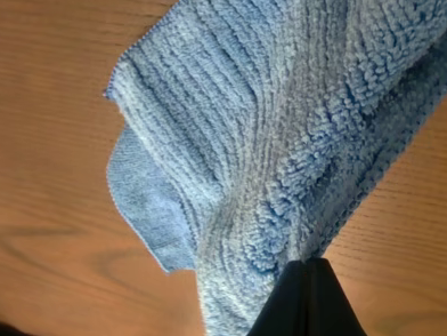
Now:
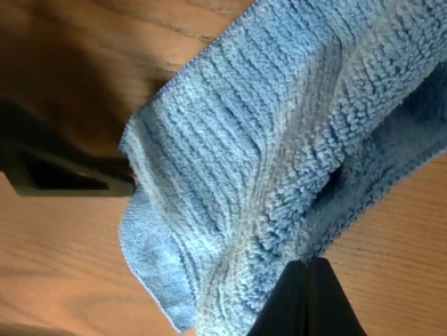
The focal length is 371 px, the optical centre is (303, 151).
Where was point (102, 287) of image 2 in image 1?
[120, 242]
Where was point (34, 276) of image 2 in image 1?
[54, 234]
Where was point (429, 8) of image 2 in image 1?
out of view
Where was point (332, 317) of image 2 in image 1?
on the gripper
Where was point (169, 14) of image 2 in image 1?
out of view
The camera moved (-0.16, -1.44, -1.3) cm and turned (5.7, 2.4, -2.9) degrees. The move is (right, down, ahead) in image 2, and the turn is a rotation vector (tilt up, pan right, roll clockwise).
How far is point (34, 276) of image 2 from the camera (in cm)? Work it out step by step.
In image 1: (54, 234)
Lens distortion: small
Without the rotation = (54, 234) rotated by (-5.7, -2.4, 2.9) degrees = (19, 263)
Shift in x = 19 - 34 = -15 px
Pixels from centre = 19 - 303 = -284 px
Depth = (focal length × move right - pixels from centre × move ahead) / shift = (371 × (-0.16) - (-284) × (-1.3)) / (-15) = (-59.36 - 369.2) / (-15) = -428.56 / (-15) = 28.6 cm
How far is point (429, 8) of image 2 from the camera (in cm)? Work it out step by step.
In image 1: out of view, so can't triangulate
Estimated depth ≈ 12.9 cm
